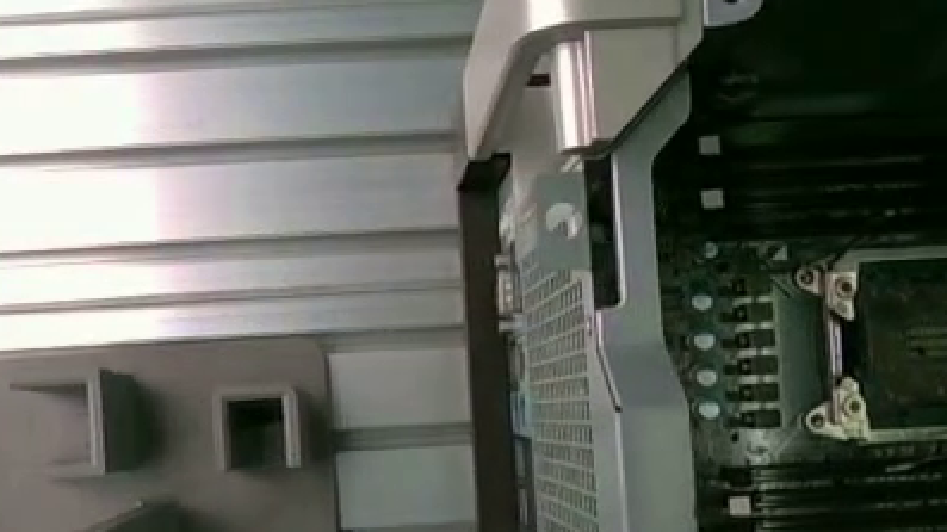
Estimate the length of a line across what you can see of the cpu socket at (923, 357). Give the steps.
True span ≈ 7.2 cm
Endpoints: (916, 248), (928, 434)
Span in the image = √((928 − 916)² + (434 − 248)²) = 186 px
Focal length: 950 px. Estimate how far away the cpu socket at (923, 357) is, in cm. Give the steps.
Distance = focal length × true span / span in the image = 950 × 7.2 / 186 = 36.8 cm
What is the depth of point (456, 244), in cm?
38.6
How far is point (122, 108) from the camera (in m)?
0.385
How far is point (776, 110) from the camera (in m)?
0.364
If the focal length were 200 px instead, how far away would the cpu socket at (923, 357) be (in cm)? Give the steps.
Distance = focal length × true span / span in the image = 200 × 7.2 / 186 = 7.7 cm
